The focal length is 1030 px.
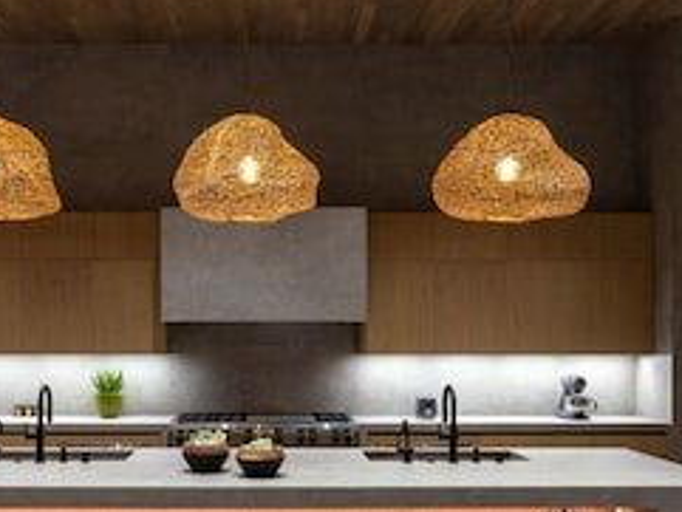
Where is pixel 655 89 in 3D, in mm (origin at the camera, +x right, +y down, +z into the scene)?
(2126, -1138, 7236)

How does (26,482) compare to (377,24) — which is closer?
(26,482)

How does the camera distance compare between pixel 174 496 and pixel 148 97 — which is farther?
pixel 148 97

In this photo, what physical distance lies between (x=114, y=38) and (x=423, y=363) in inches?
124

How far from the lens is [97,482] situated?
3.96m

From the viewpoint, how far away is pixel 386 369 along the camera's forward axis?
7248 millimetres

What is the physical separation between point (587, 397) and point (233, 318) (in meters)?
2.51

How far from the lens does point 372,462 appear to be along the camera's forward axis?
4604 mm

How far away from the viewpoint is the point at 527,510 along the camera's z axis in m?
4.41

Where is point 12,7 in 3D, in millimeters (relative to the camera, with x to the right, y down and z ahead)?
(-2056, -1554, 6278)

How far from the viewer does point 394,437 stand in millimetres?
6573

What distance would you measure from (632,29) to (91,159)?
12.6ft

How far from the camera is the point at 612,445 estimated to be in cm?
680

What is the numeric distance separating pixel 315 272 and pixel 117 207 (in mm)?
1574

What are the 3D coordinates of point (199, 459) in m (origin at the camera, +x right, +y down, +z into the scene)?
(-0.59, 0.84, 4.17)

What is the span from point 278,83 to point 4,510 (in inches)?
159

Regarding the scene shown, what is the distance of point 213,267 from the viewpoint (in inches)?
266

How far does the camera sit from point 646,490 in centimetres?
405

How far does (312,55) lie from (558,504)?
14.1 feet

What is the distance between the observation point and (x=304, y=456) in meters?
4.77

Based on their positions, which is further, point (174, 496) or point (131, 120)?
point (131, 120)
